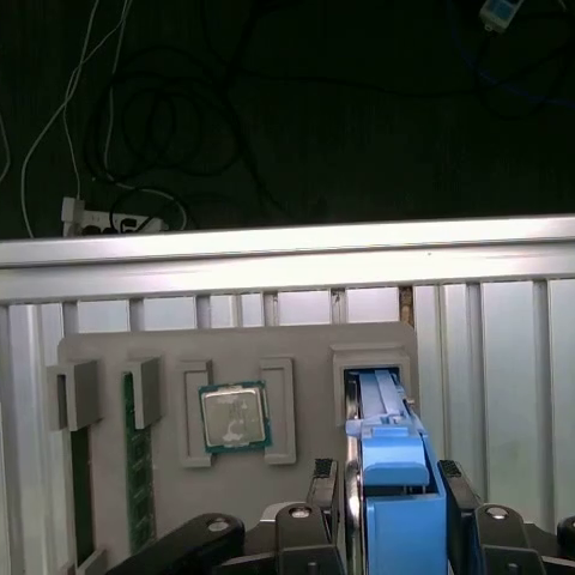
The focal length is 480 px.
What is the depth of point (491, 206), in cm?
111.2
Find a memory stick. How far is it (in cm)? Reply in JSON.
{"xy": [138, 455], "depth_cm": 25.6}
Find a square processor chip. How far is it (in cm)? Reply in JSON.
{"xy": [235, 418], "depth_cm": 26.0}
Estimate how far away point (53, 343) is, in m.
0.278
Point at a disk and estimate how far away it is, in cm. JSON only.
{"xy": [380, 413], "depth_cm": 17.3}
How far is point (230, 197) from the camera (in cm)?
111.2
